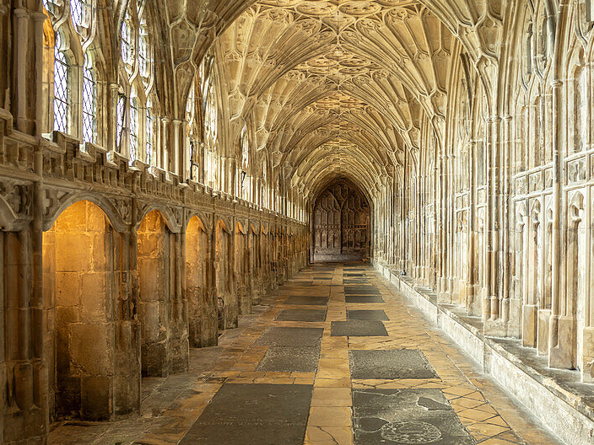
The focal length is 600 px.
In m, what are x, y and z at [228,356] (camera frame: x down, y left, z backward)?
(2.42, 1.23, -11.20)

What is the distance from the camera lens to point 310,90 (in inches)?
933

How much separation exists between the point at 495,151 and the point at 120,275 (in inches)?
274

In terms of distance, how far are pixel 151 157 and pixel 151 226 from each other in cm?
117

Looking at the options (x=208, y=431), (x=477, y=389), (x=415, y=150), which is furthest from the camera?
(x=415, y=150)

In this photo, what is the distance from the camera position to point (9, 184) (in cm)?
508

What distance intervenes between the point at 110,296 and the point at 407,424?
12.8 feet

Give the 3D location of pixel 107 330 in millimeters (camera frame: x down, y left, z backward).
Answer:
(1324, 2309, -7654)

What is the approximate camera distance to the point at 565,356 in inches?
292

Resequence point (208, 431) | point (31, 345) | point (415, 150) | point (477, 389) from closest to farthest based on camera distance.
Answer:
point (31, 345) → point (208, 431) → point (477, 389) → point (415, 150)

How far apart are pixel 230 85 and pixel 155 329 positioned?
30.8ft

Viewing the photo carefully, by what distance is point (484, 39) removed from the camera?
10852 mm

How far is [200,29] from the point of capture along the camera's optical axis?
425 inches

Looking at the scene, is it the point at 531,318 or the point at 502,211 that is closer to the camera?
the point at 531,318

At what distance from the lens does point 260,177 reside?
75.6ft

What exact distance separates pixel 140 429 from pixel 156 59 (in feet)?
19.3

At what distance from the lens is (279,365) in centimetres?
1034

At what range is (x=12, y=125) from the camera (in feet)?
16.8

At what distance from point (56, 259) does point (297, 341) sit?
20.0 feet

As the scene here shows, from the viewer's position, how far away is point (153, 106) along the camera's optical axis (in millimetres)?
10124

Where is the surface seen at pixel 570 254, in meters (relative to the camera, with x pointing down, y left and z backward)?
(0.41, -3.44, -7.37)

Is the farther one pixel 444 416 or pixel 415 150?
pixel 415 150

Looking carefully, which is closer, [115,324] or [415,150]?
[115,324]
